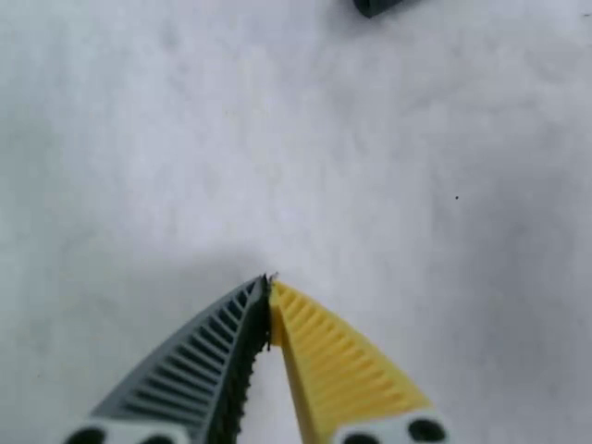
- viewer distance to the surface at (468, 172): 146 millimeters
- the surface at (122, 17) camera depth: 160 millimeters
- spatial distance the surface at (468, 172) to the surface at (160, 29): 125 millimeters
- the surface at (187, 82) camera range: 155 millimeters
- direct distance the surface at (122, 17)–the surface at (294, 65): 69 millimeters
